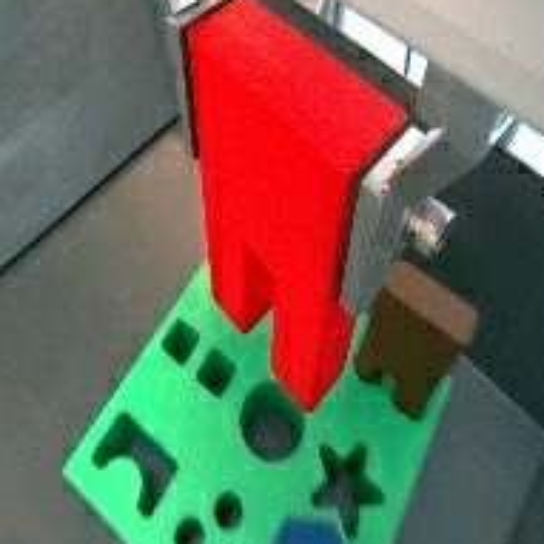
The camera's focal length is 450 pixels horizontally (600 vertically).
(1) depth from camera for the spot at pixel 331,474
Answer in a sentence.
Solution: From the viewpoint of this photo, the spot at pixel 331,474 is 37.2 cm away.
(2) the spot at pixel 38,192 vs the spot at pixel 314,320, which is further away
Answer in a sentence.
Solution: From the camera's viewpoint, the farther of the spot at pixel 38,192 and the spot at pixel 314,320 is the spot at pixel 38,192.
(3) closer to camera: the spot at pixel 328,172 or the spot at pixel 72,152? Answer in a sentence.
Solution: In the comparison between the spot at pixel 328,172 and the spot at pixel 72,152, the closer to the camera is the spot at pixel 328,172.
(4) Is distance camera to the spot at pixel 482,195 smaller than 30 cm? Write 1 for yes and 0 for no.
Solution: 0
(5) distance from camera to the spot at pixel 400,542? Answer in a sentence.
Solution: The z-distance from the camera to the spot at pixel 400,542 is 36.9 cm.
(6) Give the 3D distance separating the spot at pixel 482,195 and the spot at pixel 38,192. Answer in a sentence.
Solution: The spot at pixel 482,195 and the spot at pixel 38,192 are 44.3 cm apart.
